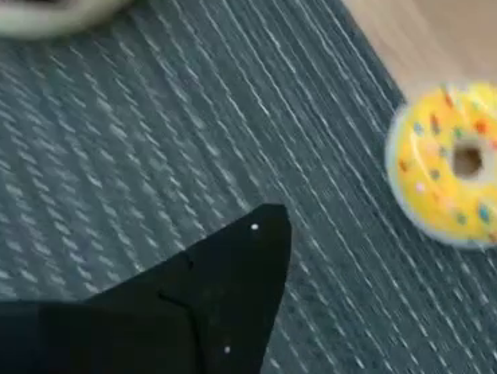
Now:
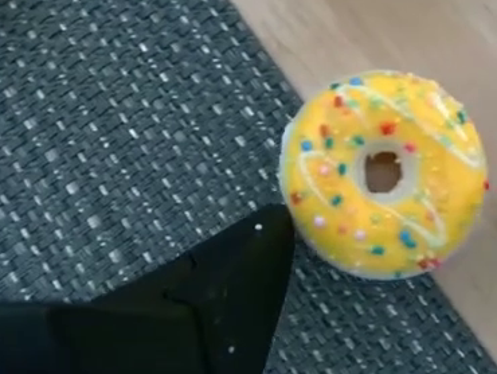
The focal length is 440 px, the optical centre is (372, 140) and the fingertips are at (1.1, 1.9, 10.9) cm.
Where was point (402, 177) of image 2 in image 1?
[483, 168]
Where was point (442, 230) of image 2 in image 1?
out of view
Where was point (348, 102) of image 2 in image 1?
[455, 102]
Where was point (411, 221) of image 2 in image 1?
[489, 201]
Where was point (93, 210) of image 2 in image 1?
[229, 167]
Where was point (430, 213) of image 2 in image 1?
out of view
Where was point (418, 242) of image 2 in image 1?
[492, 219]
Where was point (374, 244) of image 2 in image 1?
[459, 214]
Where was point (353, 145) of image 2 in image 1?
[453, 135]
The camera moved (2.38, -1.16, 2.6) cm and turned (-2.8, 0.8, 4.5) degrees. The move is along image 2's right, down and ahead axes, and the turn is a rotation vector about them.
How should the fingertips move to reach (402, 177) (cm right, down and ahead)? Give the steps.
Same point in image 1: (483, 168)
Lens distortion: small
Without the rotation = (483, 168) rotated by (2.8, -0.8, -4.5) degrees = (477, 138)
Disparity in x = 477 - 402 = 75 px
Pixels from centre = 477 - 372 = 105 px
Depth = (focal length * move right - pixels from centre * move ahead) / disparity = (440 * 2.38 - 105 * 2.6) / 75 = (1047.2 - 273) / 75 = 774.2 / 75 = 10.3 cm
Right of the camera = (x - centre x) * depth / focal length = (402 - 372) * 10.3 / 440 = 0.7 cm
Down from the camera = (y - centre y) * depth / focal length = (177 - 140) * 10.3 / 440 = 0.9 cm
Offset = (right, down, depth) - fingertips = (0.7, 0.9, 10.3) - (1.1, 1.9, 10.9) = (-0.4, -1.0, -0.6) cm
Is that point where the fingertips would close? maybe
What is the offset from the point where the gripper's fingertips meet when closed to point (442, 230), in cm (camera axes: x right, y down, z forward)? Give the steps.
Same point in image 1: out of view, so can't triangulate
Depth by eye ≈ 9.3 cm
Right of the camera = (x - centre x) * depth / focal length = (442 - 372) * 9.3 / 440 = 1.5 cm
Down from the camera = (y - centre y) * depth / focal length = (230 - 140) * 9.3 / 440 = 1.9 cm
Offset = (right, down, depth) - fingertips = (1.5, 1.9, 9.3) - (1.1, 1.9, 10.9) = (0.4, 0.0, -1.6) cm
Is that point where the fingertips would close? yes
